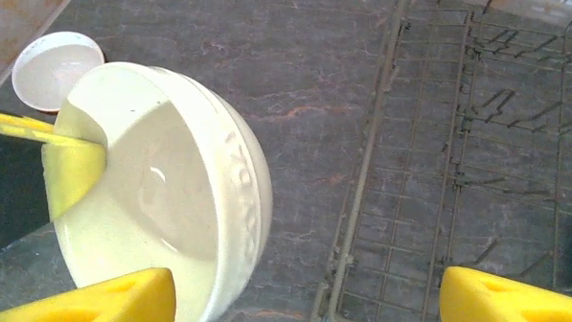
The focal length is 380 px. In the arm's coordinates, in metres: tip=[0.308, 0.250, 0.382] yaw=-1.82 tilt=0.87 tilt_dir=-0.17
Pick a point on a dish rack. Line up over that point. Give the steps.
Dish rack: at (480, 171)
Spot straight below the gripper: (338, 303)
Gap right in the picture ≈ 0.185 m
Gap up in the picture ≈ 0.152 m
Picture right, in the arm's axes = (cos(yaw), sin(yaw)) = (cos(-1.82), sin(-1.82)) = (-0.247, -0.969)
Picture up, in the arm's axes = (-sin(yaw), cos(yaw)) = (0.969, -0.247)
Move = gap right × picture right + gap up × picture up = 0.185 × (-0.247, -0.969) + 0.152 × (0.969, -0.247) = (0.102, -0.217) m
Target = tip + move = (0.308, 0.250) + (0.102, -0.217) = (0.410, 0.033) m
Length of the move = √(0.102² + (-0.217)²) = 0.240 m
Lined up before the move (within 0.02 m)? 0.240 ≥ 0.02, so no
